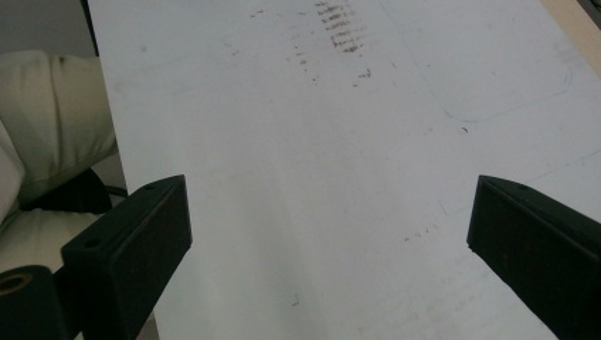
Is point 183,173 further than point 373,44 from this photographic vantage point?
No

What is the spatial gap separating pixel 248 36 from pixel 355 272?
24.8cm

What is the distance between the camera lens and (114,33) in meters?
0.297

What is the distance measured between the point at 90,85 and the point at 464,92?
46.4 centimetres

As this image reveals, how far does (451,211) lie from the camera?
0.274 m

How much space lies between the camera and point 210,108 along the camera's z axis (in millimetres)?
282

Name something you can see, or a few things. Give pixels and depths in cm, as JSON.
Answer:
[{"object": "sheet", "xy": [319, 177], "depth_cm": 27.2}]

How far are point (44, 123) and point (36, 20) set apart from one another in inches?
37.87

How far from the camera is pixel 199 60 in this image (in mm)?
298

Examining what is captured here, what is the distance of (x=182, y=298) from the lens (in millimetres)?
227

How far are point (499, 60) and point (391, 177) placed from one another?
0.663 ft

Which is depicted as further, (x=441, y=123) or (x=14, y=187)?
(x=14, y=187)

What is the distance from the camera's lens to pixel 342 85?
306mm

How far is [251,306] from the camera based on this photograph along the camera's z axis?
0.230 m

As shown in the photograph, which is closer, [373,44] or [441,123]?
[441,123]

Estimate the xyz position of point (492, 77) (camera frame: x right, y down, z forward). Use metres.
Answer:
(0.210, -0.101, 0.333)

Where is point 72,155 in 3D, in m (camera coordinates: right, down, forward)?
(-0.305, -0.019, 0.411)

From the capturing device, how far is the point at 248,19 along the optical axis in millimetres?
320
